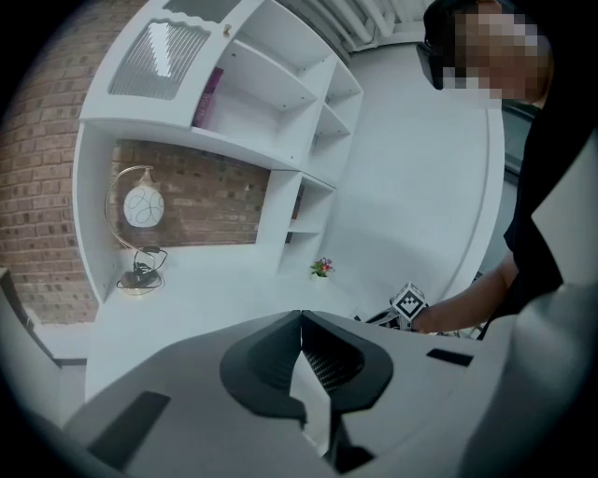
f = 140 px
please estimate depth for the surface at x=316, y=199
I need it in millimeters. 838
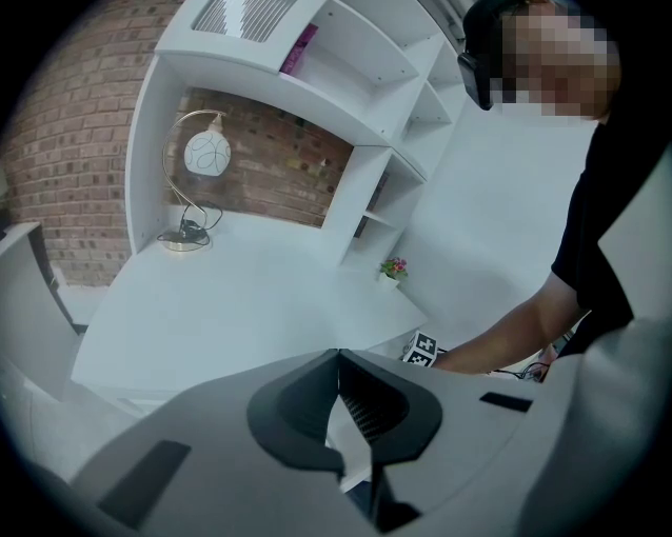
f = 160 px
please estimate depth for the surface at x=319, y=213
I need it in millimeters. 846
